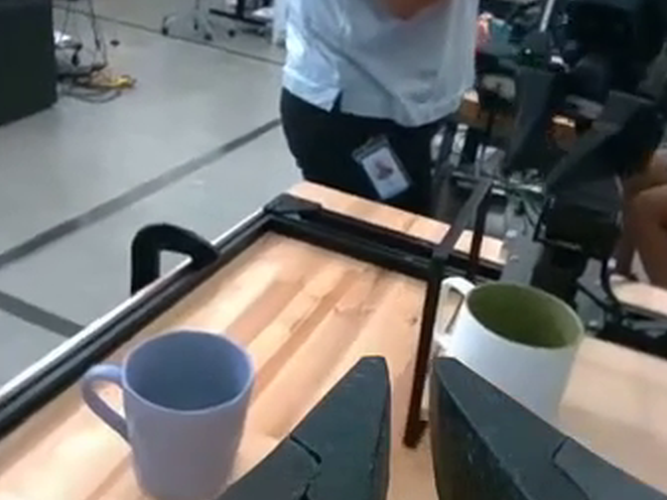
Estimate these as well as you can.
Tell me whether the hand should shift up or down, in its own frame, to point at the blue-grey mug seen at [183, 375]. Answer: down
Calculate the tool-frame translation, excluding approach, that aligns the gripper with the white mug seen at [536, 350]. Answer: 4.6 in right, 6.0 in down
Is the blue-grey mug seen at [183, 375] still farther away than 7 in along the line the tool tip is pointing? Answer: yes
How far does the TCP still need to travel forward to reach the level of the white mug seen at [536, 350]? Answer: roughly 12.6 in
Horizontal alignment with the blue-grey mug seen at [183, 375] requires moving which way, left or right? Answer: left
